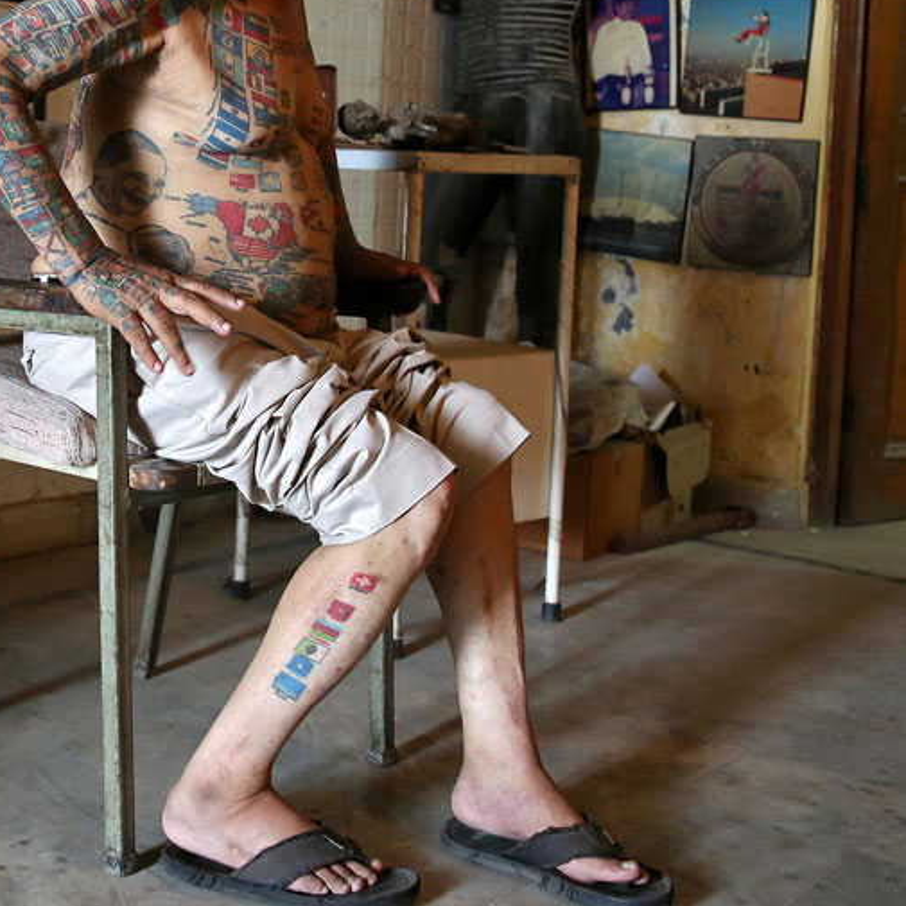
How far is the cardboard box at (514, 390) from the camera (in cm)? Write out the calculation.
Endpoints: (444, 332), (536, 522)
Actual size ≈ 43.2 cm
Size in pixels = √((536 - 444)² + (522 - 332)²) = 211 px
Focal length ≈ 1360 px
Distance from the camera = focal length × actual size / size in pixels = 1360 × 43.2 / 211 = 278.4 cm
